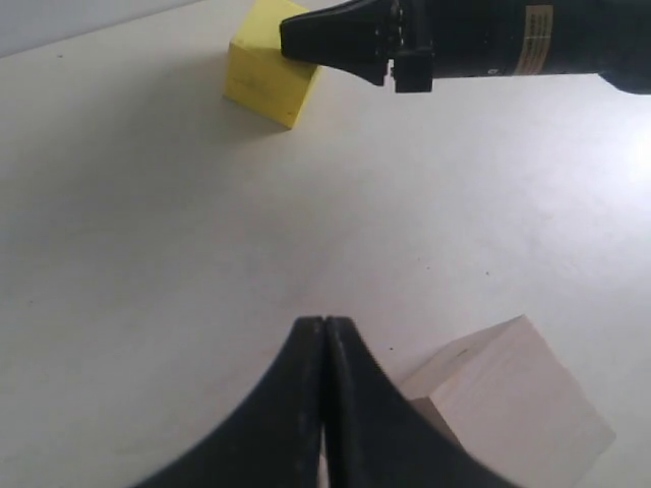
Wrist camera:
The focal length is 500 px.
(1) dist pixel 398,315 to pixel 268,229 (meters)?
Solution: Approximately 0.11 meters.
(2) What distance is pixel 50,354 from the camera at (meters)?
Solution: Looks like 0.29 meters.
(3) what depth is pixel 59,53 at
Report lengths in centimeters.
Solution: I'd estimate 36 centimeters.
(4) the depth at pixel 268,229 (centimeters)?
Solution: Estimated at 35 centimeters.
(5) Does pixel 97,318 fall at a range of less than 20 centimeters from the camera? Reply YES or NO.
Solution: NO.
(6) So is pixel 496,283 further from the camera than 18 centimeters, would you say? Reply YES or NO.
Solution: YES.
